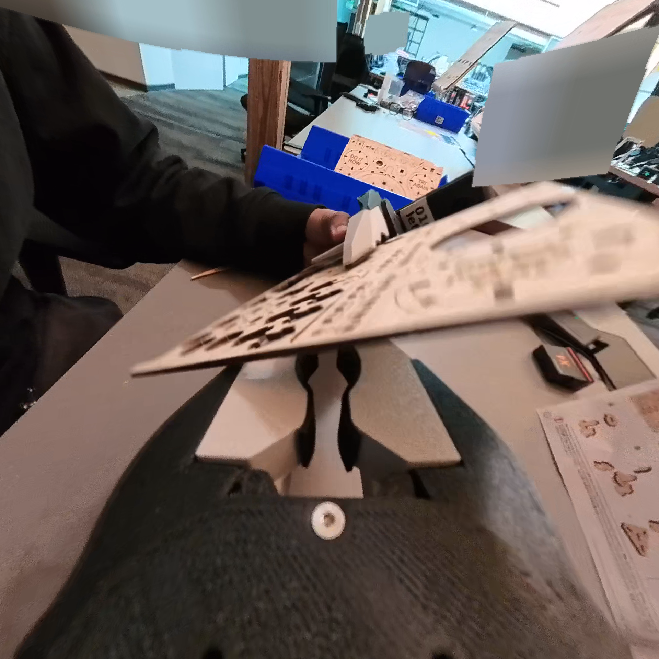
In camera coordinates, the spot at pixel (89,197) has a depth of 307 mm.
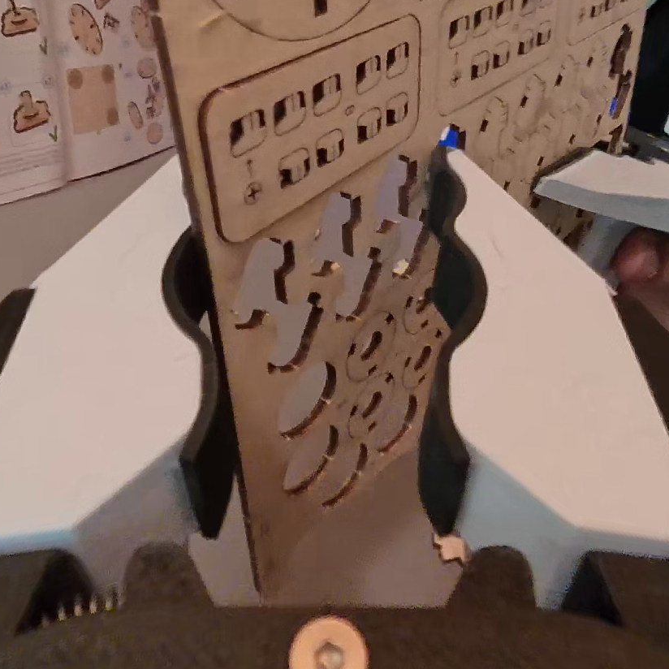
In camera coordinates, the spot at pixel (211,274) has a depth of 103 mm.
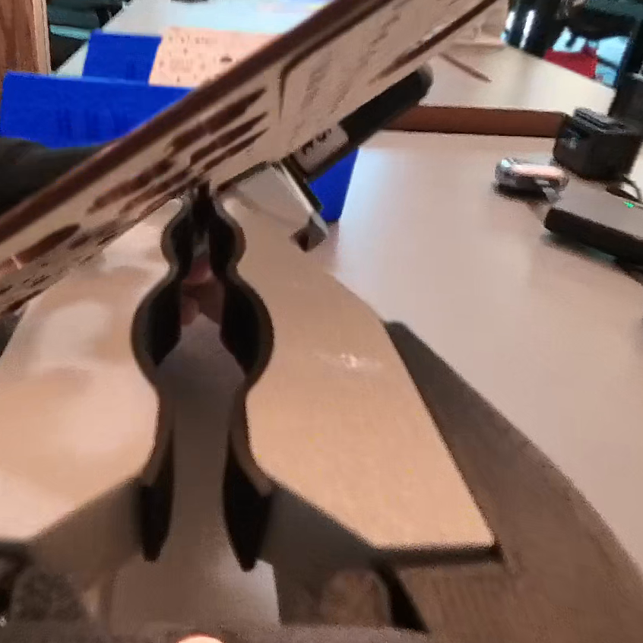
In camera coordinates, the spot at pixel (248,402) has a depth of 82 mm.
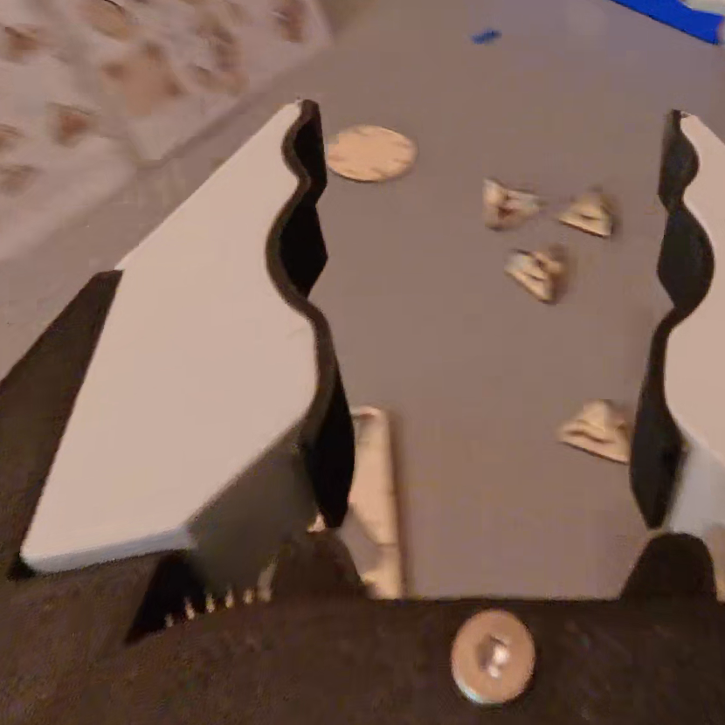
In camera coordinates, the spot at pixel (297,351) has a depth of 84 mm.
